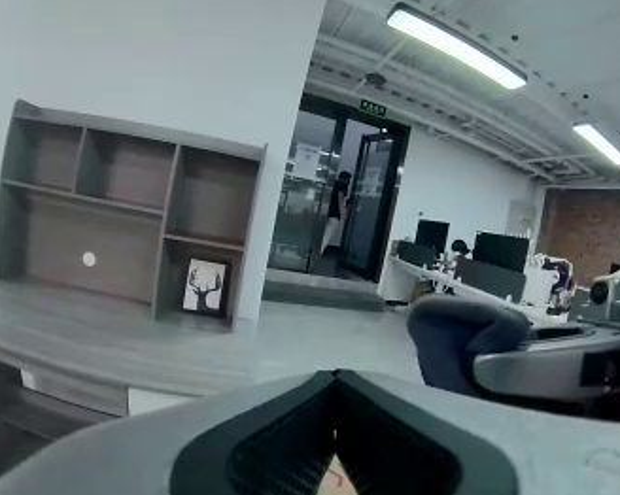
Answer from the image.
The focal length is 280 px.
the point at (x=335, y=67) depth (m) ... 2.97
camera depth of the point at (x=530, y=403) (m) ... 0.13
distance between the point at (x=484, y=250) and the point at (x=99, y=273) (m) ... 2.87
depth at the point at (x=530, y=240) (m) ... 1.97
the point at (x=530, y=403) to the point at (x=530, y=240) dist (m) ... 2.50
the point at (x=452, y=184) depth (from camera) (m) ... 4.02
